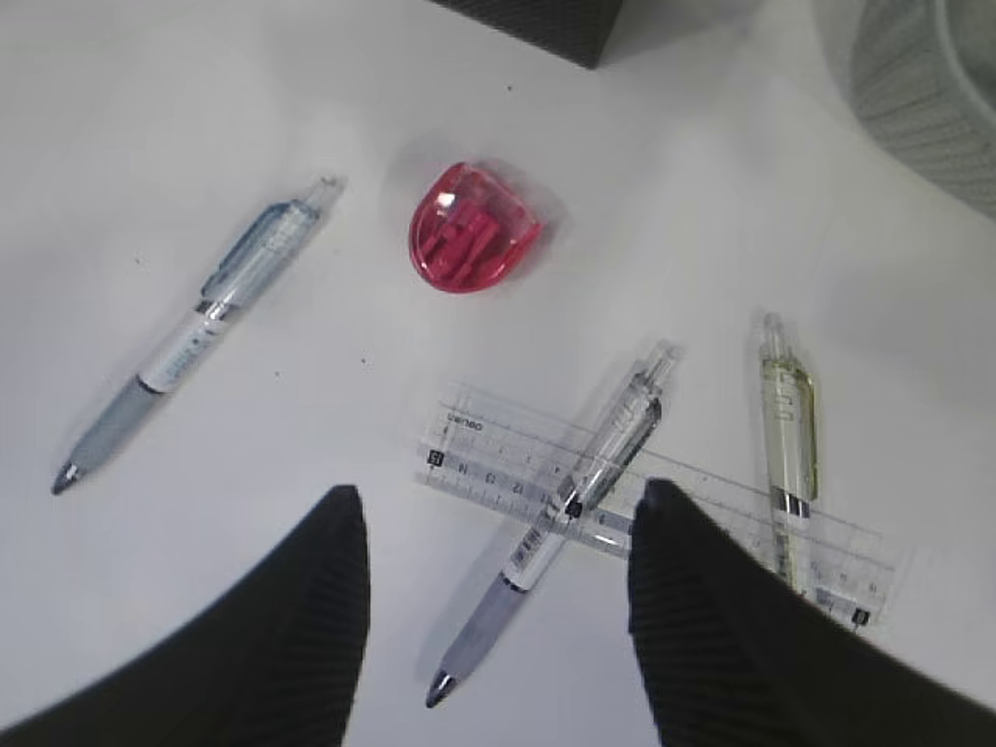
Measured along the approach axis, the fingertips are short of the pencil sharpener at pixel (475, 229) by 0.142 metres.
